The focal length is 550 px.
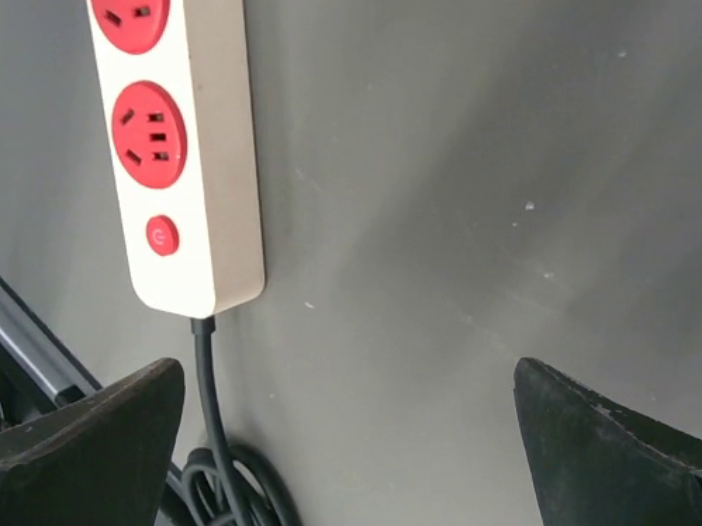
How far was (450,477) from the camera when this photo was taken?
0.661 ft

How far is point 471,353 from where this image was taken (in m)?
0.184

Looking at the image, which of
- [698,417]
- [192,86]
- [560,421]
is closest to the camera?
[560,421]

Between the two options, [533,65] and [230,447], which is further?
[230,447]

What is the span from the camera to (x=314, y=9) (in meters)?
0.184

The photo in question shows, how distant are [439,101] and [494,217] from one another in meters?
0.039

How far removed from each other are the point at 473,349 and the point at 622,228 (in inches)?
2.41

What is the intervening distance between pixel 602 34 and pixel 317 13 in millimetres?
89

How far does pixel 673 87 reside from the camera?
0.450 ft

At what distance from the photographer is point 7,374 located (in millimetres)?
345

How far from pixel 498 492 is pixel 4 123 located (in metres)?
0.300

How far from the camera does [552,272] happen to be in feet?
0.538

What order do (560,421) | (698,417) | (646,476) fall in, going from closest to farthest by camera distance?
(646,476)
(560,421)
(698,417)

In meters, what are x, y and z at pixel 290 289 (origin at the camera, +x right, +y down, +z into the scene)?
(-0.024, 0.011, 0.219)

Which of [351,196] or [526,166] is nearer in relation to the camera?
[526,166]

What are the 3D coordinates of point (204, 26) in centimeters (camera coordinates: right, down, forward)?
(-4.7, -7.6, 18.3)

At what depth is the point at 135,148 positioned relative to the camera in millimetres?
198

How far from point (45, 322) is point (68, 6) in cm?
17.8

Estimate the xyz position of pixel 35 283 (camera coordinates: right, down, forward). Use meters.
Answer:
(-0.183, 0.012, 0.321)

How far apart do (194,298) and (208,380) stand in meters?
0.047

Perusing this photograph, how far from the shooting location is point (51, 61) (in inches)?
10.29

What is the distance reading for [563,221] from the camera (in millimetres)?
159

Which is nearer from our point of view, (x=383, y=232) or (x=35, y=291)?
(x=383, y=232)
